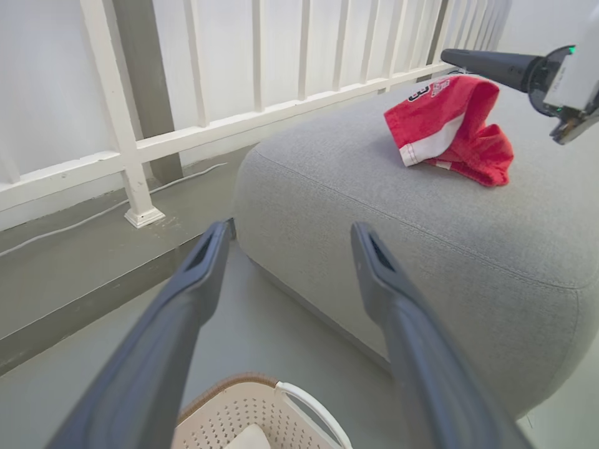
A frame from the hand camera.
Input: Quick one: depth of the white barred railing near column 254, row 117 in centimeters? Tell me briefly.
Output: It's about 83.2 cm away.
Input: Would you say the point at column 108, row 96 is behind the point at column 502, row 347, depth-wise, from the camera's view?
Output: Yes
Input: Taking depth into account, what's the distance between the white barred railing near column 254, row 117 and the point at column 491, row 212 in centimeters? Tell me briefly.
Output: I'd say 64.6 cm.
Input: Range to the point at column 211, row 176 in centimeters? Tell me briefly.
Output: It's about 90.9 cm away.
